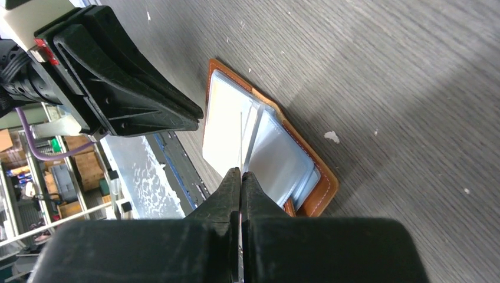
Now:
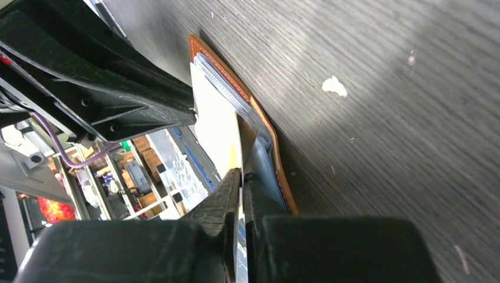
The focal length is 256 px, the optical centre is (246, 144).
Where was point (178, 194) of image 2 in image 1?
[127, 203]
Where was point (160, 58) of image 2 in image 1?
[169, 76]
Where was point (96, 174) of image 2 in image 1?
[10, 173]
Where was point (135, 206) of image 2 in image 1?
[53, 215]
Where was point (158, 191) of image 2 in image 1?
[85, 201]
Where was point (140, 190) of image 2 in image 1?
[63, 197]
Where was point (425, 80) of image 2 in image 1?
[381, 143]
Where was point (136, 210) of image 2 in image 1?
[53, 220]
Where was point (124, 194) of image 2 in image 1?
[41, 199]
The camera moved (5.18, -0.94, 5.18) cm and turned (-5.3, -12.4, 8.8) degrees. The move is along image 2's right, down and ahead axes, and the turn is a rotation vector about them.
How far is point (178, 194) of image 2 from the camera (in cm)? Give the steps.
In image 1: (127, 203)
Lens distortion: small
With the camera's turn undone = (127, 203) rotated by (5.3, 12.4, -8.8) degrees = (198, 187)
Shift in x = 198 − 178 = 20 px
Pixels from centre = 198 − 246 = -48 px
Depth = (focal length × move right − pixels from centre × move ahead) / shift = (256 × 5.18 − (-48) × 5.18) / 20 = (1326.08 − (-248.64)) / 20 = 1574.72 / 20 = 78.7 cm
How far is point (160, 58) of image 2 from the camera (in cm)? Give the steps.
In image 1: (169, 76)
Lens distortion: small
With the camera's turn undone = (169, 76) rotated by (5.3, 12.4, -8.8) degrees = (214, 62)
Shift in x = 214 − 160 = 54 px
Pixels from centre = 214 − 246 = -32 px
Depth = (focal length × move right − pixels from centre × move ahead) / shift = (256 × 5.18 − (-32) × 5.18) / 54 = (1326.08 − (-165.76)) / 54 = 1491.84 / 54 = 27.6 cm
